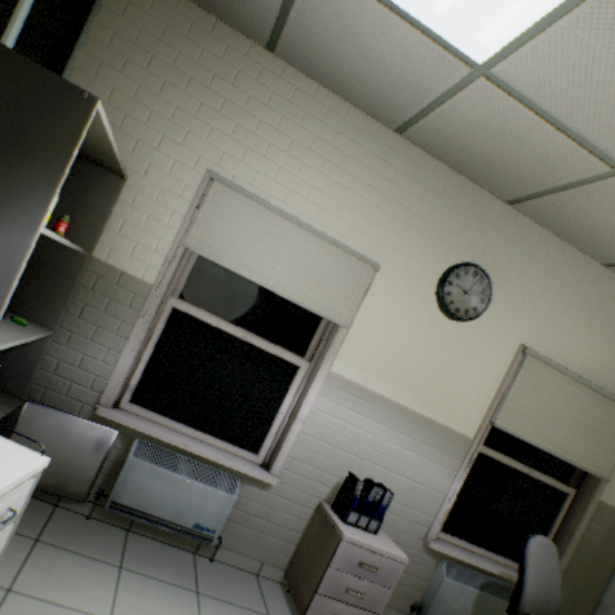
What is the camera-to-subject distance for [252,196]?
3.34 metres

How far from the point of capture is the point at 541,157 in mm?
3167

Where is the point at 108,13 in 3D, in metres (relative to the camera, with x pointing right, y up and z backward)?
(-1.22, 1.76, -3.17)

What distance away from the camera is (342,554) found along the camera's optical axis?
3.01 m

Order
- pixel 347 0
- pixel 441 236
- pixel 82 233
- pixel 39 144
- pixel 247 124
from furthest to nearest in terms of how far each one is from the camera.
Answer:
1. pixel 441 236
2. pixel 247 124
3. pixel 82 233
4. pixel 347 0
5. pixel 39 144

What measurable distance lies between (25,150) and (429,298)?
2797 millimetres

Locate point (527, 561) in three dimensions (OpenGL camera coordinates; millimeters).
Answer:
(1427, -1664, -3117)

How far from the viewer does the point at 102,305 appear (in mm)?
3153

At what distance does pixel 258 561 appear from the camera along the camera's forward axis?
343 cm

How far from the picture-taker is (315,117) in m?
3.52

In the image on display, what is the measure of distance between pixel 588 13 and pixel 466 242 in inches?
71.7

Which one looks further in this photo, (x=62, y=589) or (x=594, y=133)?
(x=594, y=133)

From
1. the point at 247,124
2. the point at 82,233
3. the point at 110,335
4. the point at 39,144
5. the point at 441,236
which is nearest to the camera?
the point at 39,144

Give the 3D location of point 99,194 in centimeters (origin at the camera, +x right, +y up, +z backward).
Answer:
(-125, 65, -297)

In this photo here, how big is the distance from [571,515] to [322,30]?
13.8 feet

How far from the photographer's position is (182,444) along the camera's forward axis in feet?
10.5

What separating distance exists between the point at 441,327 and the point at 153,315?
6.93 feet

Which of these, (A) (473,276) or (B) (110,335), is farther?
(A) (473,276)

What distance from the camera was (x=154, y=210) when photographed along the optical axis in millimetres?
3242

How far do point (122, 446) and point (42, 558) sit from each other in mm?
864

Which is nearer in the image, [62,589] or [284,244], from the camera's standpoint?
[62,589]

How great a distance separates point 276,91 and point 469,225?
5.50 ft

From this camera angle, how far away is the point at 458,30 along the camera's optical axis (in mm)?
2527
